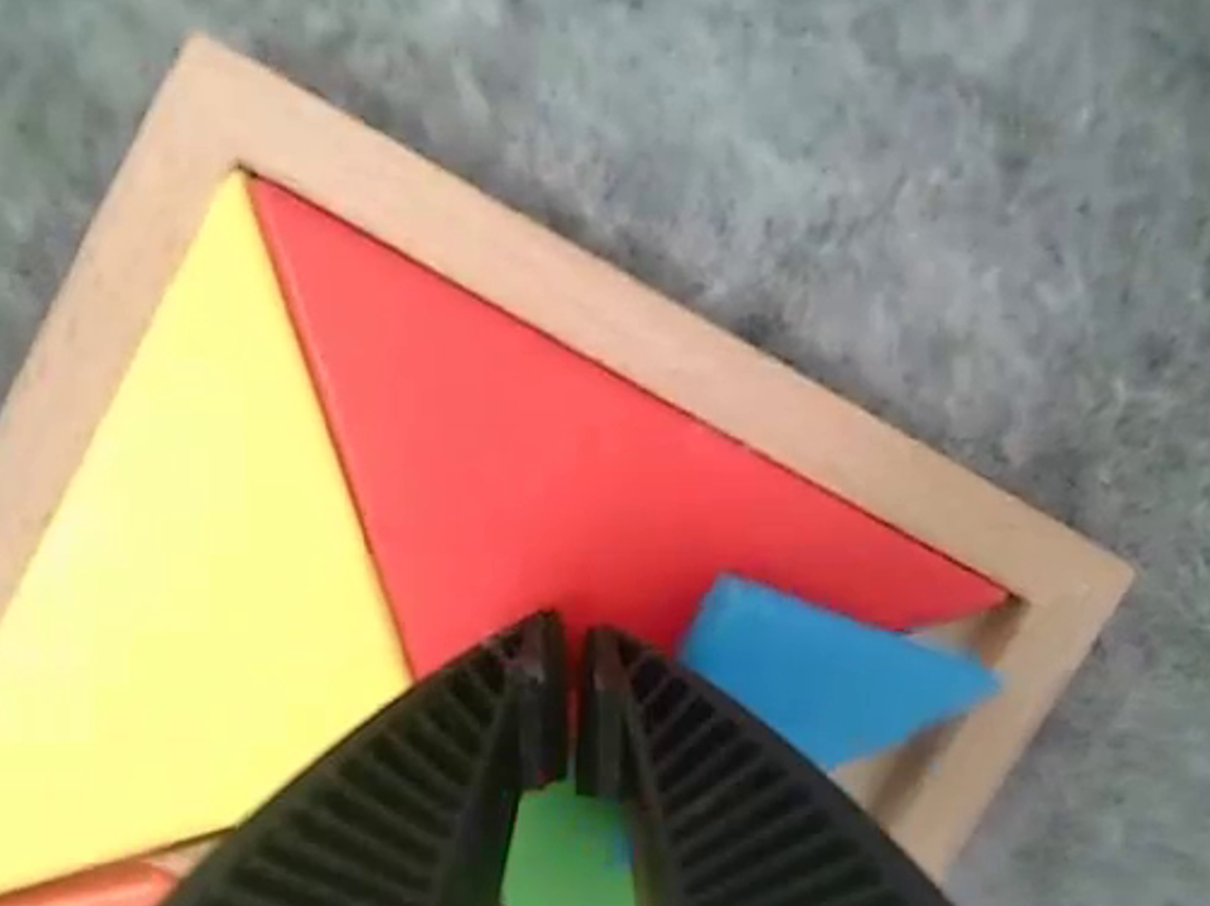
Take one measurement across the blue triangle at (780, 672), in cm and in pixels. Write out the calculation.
Actual size ≈ 3.2 cm
Opposite edges: (685, 639), (928, 725)
Apparent size = √((928 - 685)² + (725 - 639)²) = 258 px
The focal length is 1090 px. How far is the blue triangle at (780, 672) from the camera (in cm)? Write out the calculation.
Distance = focal length × actual size / apparent size = 1090 × 3.2 / 258 = 13.5 cm
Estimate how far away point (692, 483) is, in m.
0.129
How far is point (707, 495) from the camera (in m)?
0.129
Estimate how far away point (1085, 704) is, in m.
0.148
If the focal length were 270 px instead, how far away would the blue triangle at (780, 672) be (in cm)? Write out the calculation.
Distance = focal length × actual size / apparent size = 270 × 3.2 / 258 = 3.3 cm
